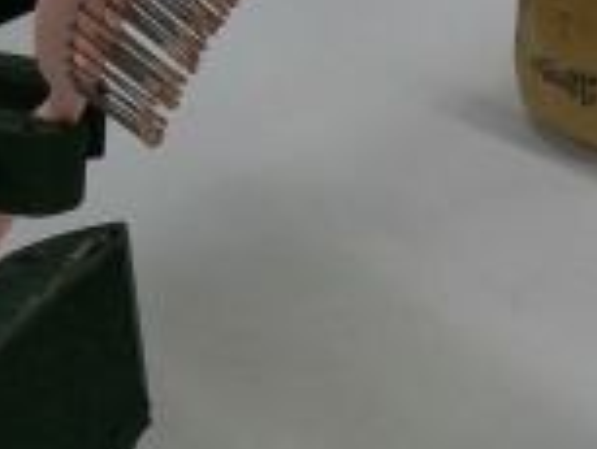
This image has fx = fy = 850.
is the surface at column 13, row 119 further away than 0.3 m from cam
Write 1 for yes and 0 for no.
0
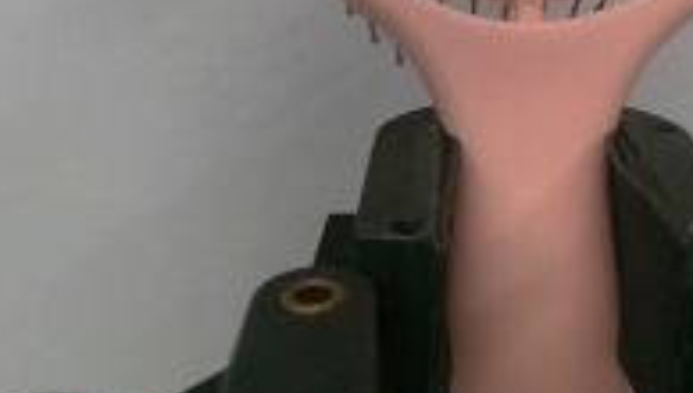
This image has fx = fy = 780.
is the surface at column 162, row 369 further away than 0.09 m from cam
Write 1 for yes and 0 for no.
1
